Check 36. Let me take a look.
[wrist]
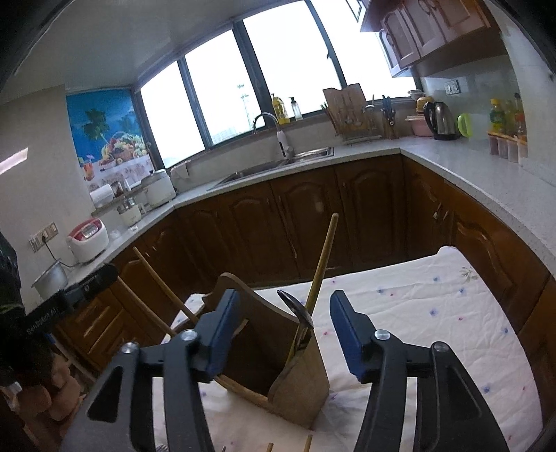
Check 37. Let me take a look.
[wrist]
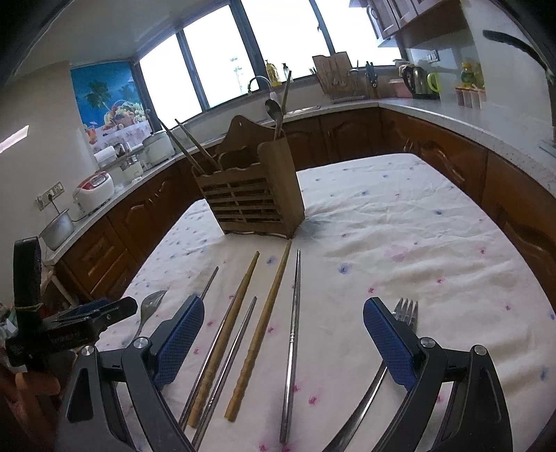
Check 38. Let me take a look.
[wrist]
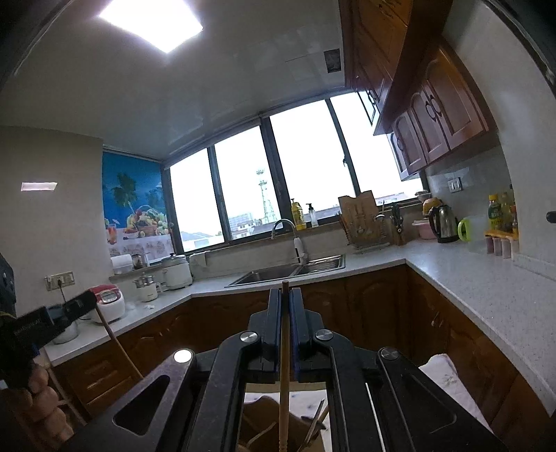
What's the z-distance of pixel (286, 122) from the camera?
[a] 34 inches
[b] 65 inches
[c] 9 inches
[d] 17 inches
b
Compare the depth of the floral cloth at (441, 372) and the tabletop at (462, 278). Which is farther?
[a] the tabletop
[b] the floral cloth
a
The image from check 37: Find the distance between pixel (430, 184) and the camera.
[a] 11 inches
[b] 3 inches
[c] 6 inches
a
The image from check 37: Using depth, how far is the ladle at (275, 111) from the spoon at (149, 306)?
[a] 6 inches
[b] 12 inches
b
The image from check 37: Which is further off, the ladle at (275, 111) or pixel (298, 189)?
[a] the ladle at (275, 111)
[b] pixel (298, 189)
b
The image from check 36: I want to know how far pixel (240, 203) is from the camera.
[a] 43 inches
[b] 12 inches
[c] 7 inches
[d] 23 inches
a
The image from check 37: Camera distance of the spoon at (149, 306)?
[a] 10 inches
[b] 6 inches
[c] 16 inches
a
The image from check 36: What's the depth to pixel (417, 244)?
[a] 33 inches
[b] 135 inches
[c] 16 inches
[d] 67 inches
a
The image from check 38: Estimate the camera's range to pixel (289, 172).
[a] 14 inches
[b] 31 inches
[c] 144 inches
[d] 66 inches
d
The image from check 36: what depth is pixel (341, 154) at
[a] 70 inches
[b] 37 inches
b
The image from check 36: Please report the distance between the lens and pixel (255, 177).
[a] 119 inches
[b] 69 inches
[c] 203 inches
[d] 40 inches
d
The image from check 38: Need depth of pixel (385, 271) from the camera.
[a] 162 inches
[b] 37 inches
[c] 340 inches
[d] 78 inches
b
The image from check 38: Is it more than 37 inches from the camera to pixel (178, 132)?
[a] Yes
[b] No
a
